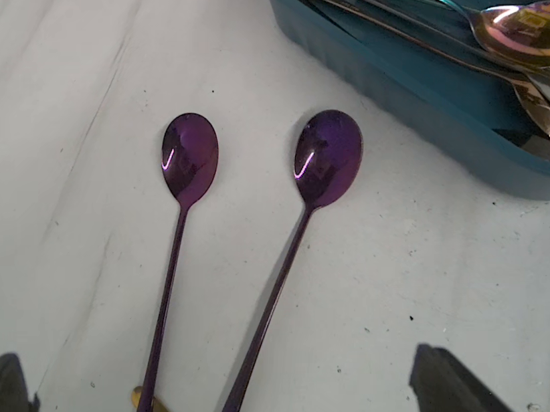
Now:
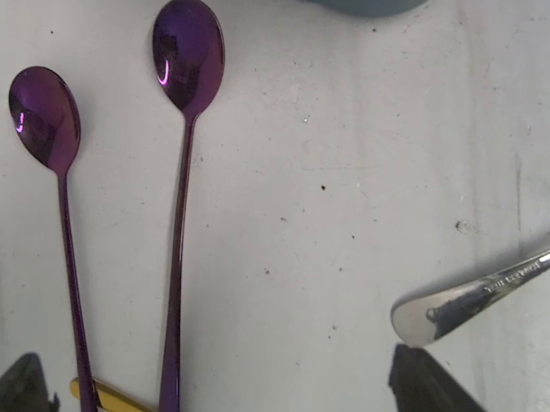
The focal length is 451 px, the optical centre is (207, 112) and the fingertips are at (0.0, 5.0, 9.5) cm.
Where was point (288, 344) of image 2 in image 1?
out of view
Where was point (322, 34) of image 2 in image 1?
[446, 187]
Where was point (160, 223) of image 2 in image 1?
[255, 285]
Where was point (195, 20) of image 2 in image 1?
[344, 133]
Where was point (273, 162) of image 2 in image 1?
[372, 276]
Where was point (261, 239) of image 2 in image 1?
[341, 339]
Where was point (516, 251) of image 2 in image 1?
out of view
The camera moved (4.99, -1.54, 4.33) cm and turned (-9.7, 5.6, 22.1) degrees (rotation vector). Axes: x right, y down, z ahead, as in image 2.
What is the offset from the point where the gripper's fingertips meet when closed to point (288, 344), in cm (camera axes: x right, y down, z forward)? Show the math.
Same point in image 1: out of view, so can't triangulate
Depth ≈ 20.0 cm
Right of the camera ≈ 3.6 cm
Down from the camera ≈ 9.7 cm
Offset = (right, down, depth) - fingertips = (3.6, 9.7, 20.0) - (0.0, 5.0, 9.5) = (3.6, 4.7, 10.5) cm
Between the fingers? no
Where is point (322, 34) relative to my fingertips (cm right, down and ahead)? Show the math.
Same point in image 1: (446, 187)
Lens distortion: small
Without the rotation = (446, 187) rotated by (9.7, -5.6, -22.1) degrees = (389, 27)
Parallax in x = 389 - 322 = 67 px
Pixels from centre = 389 - 207 = 182 px
Depth = (focal length * move right - pixels from centre * move ahead) / parallax = (451 * 4.99 - 182 * 4.33) / 67 = (2250.49 - 788.06) / 67 = 1462.43 / 67 = 21.8 cm
Right of the camera ≈ 5.5 cm
Down from the camera ≈ -3.6 cm
Offset = (right, down, depth) - fingertips = (5.5, -3.6, 21.8) - (0.0, 5.0, 9.5) = (5.5, -8.6, 12.3) cm
Between the fingers? no
